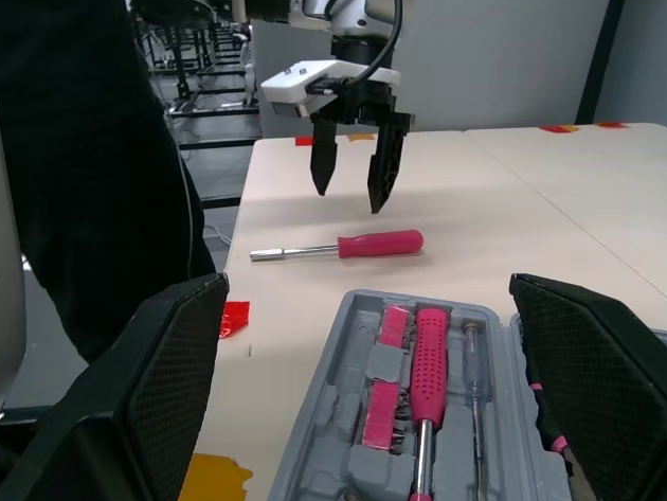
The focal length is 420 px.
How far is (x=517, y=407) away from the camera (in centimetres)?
24.1

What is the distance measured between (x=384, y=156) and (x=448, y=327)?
15.6 cm

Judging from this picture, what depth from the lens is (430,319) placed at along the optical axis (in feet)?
1.004

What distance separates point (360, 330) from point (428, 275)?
0.102 meters

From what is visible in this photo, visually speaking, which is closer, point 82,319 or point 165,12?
point 165,12

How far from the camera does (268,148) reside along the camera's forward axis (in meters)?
0.724

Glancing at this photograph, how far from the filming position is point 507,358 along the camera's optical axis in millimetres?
271

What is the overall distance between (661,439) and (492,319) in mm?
255

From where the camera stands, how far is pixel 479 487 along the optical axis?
0.209m

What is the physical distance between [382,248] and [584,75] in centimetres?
64.2

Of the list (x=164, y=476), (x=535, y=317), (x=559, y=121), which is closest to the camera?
(x=164, y=476)

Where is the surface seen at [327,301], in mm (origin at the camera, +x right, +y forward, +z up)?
(-6, 359, -44)

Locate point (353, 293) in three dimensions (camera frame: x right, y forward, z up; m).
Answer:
(0.015, 0.334, -0.035)

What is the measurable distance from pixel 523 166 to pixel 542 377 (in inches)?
22.62

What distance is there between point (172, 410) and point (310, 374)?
23.1 centimetres

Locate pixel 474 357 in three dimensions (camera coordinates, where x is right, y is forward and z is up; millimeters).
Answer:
(96, 281, -73)

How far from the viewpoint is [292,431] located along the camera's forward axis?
242 millimetres

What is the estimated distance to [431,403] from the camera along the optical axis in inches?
9.72

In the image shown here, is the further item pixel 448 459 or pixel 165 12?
pixel 165 12

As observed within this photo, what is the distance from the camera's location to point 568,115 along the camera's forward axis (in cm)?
77.9

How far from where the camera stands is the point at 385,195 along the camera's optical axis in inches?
15.11

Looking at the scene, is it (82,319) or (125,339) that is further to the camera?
(82,319)

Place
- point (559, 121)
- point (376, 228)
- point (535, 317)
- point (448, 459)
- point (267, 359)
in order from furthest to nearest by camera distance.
point (559, 121) > point (376, 228) > point (267, 359) > point (448, 459) > point (535, 317)
